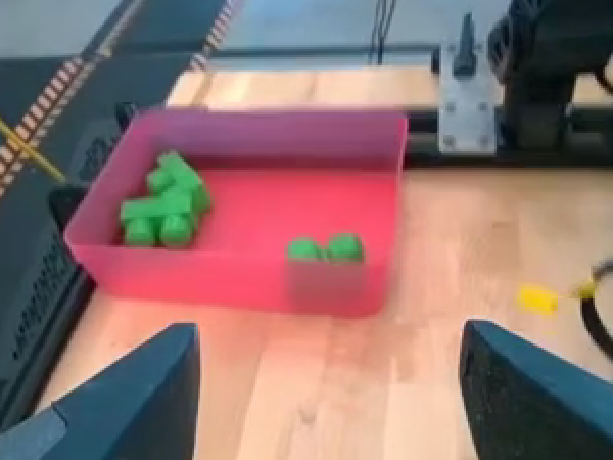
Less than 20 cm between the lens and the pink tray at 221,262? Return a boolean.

False

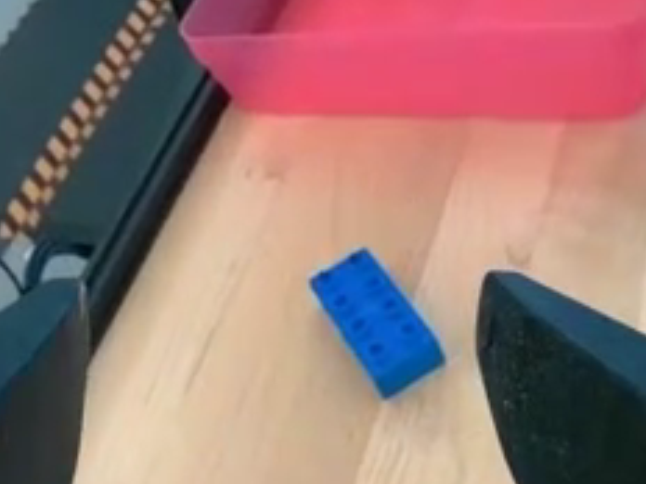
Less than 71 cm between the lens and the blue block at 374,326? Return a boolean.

True

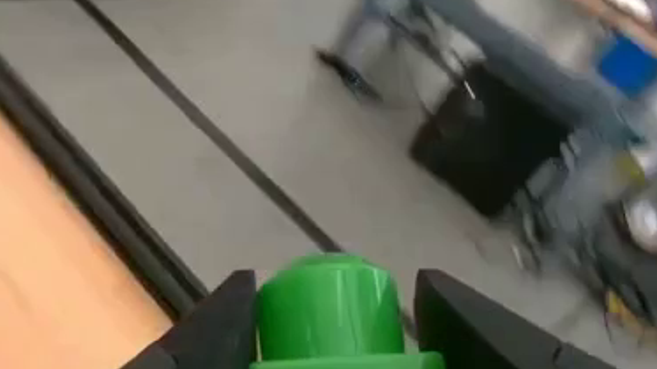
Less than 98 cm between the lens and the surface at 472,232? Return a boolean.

False

